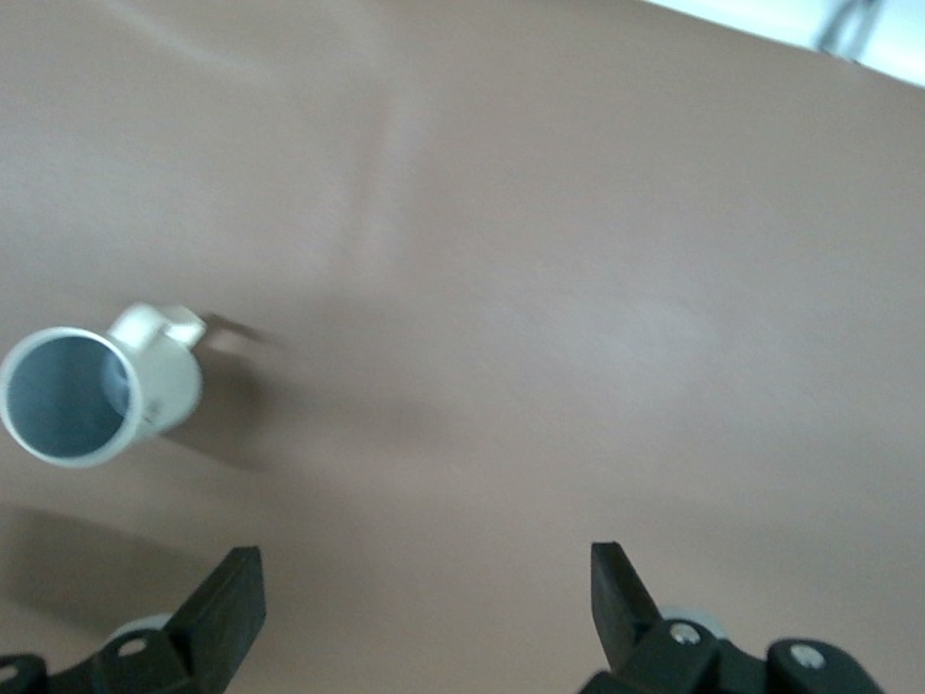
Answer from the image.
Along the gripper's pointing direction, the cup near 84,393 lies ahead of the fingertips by 21.9 cm.
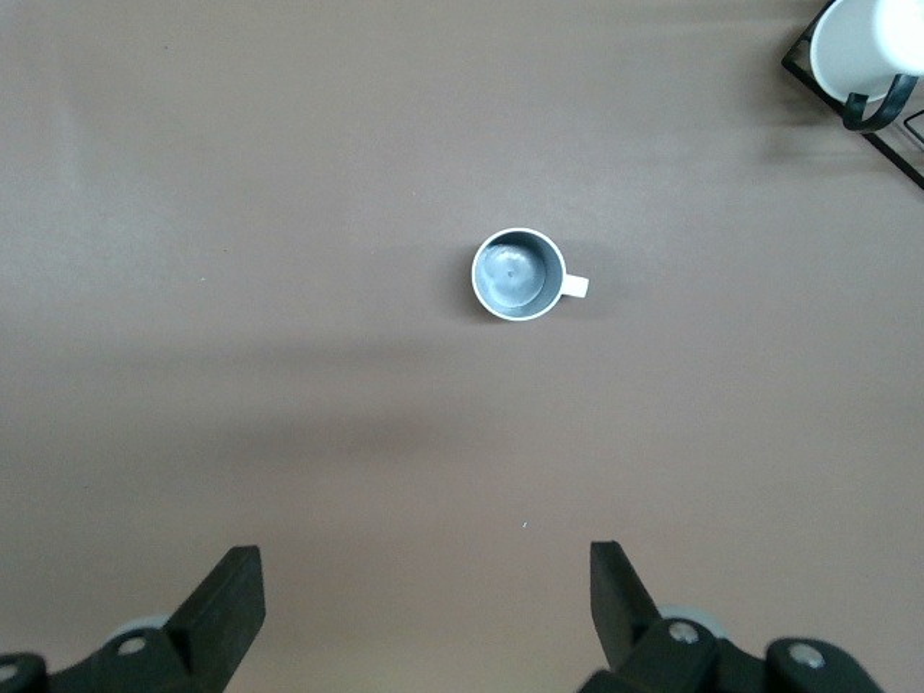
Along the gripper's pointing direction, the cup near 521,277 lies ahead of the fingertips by 43.1 cm.
